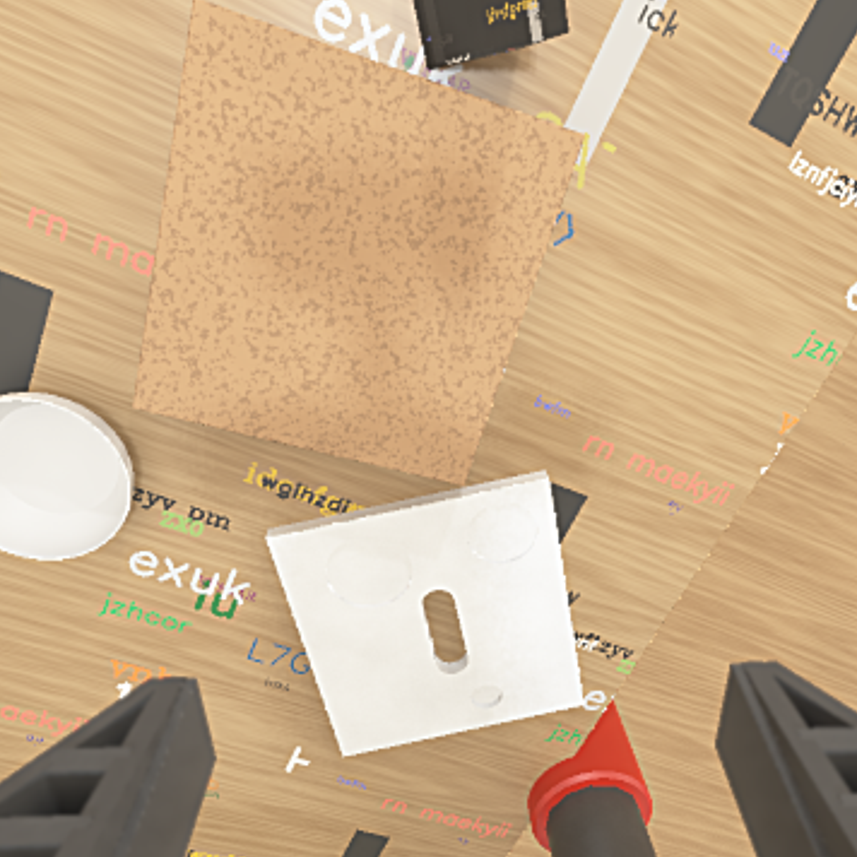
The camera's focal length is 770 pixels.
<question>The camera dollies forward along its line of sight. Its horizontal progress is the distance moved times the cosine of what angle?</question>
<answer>approx. 67 deg</answer>
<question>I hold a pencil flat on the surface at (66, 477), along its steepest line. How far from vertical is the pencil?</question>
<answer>approx. 90 deg</answer>
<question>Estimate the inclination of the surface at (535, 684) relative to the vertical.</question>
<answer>approx. 90 deg</answer>
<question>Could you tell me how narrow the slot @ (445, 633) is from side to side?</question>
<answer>approx. 0.021 m</answer>
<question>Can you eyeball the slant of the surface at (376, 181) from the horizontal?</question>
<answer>approx. 0 deg</answer>
